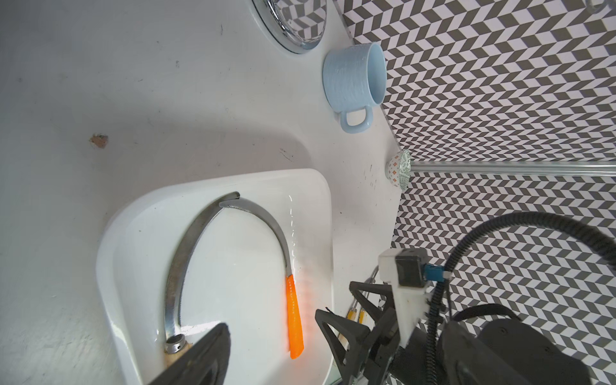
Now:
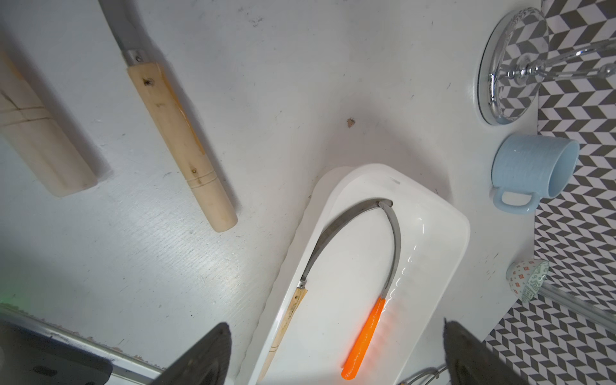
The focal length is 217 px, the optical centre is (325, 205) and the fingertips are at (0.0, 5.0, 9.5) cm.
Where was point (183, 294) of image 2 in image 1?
out of view
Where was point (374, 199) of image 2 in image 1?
[212, 203]
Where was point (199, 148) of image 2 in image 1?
out of view
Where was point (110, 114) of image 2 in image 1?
out of view
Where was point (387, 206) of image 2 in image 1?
[233, 201]
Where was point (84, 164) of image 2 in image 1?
out of view
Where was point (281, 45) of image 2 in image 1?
out of view
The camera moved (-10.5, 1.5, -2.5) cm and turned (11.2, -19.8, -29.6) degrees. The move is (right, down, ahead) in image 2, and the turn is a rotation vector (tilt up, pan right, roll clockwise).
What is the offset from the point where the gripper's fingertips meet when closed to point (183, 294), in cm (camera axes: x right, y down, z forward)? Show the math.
Match in image 1: out of view, so can't triangulate
Depth ~ 22.8 cm
Right of the camera ~ -15.1 cm
Down from the camera ~ 8.8 cm
Offset = (right, down, depth) - fingertips = (-15.1, 8.8, 22.8) - (0.0, 5.0, 9.5) = (-15.1, 3.8, 13.3) cm
Between the fingers? no
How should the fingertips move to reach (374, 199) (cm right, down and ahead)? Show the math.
Match in image 1: (212, 203)
Lens distortion: small
Corrected for the turn = (212, 203) rotated by (-11.2, 19.8, 29.6) degrees = (297, 210)
Shift in x = 297 - 374 = -77 px
Pixels from centre = 297 - 325 = -28 px
Depth = (focal length * move right - pixels from centre * move ahead) / shift = (217 * (-10.5) - (-28) * (-2.5)) / (-77) = (-2278.5 - 70) / (-77) = -2348.5 / (-77) = 30.5 cm
Right of the camera = (x - centre x) * depth / focal length = (374 - 325) * 30.5 / 217 = 6.9 cm
Down from the camera = (y - centre y) * depth / focal length = (199 - 205) * 30.5 / 217 = -0.8 cm
Offset = (right, down, depth) - fingertips = (6.9, -0.8, 30.5) - (0.0, 5.0, 9.5) = (6.9, -5.8, 21.0) cm
Between the fingers? no
